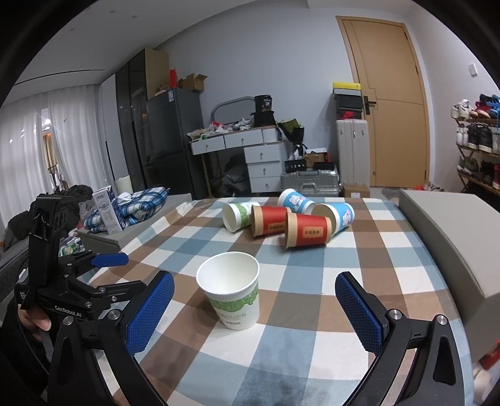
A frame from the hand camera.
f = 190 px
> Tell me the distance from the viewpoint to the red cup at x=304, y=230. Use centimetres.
32.7 cm.
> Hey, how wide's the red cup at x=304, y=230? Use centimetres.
5.4 cm.
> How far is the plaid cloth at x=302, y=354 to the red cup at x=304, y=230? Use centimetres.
20.7 cm.
